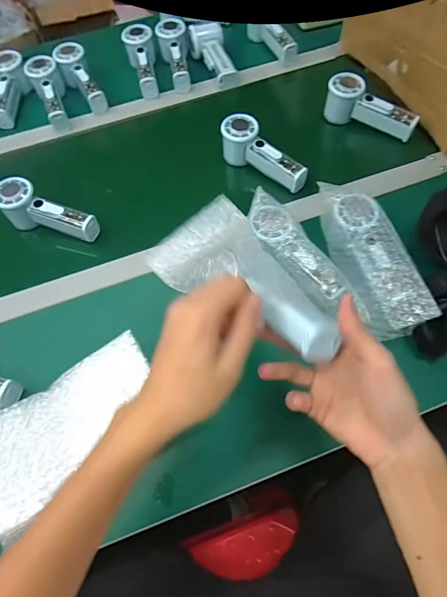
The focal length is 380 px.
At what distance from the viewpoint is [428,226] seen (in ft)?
1.605

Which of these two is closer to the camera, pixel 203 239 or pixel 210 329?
pixel 210 329

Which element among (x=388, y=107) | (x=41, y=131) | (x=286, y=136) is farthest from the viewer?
(x=286, y=136)

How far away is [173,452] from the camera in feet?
1.395

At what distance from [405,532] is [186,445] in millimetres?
228

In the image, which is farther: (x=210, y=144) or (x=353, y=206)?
(x=210, y=144)

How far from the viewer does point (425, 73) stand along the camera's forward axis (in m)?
0.593

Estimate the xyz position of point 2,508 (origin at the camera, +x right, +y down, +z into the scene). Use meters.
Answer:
(-0.217, 0.207, 0.379)

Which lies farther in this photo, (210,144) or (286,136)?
(286,136)

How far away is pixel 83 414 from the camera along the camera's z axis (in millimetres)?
414

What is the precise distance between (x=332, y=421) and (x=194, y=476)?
0.179 metres

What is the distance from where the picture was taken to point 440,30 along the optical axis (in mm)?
535

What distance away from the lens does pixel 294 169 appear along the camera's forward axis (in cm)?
57.2

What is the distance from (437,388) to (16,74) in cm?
86.4

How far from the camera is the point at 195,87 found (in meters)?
0.723

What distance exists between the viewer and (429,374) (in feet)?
1.496

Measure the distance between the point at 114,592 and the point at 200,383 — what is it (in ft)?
1.145

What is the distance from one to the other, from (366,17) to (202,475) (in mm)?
776

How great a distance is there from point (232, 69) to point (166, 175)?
0.225m

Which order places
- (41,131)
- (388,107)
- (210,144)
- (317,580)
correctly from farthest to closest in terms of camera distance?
(210,144), (41,131), (388,107), (317,580)

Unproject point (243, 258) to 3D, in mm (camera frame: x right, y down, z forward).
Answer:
(19, -38, 371)

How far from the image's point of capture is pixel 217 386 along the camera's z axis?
0.279 metres

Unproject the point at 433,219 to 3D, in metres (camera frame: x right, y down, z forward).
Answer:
(0.262, -0.099, 0.479)
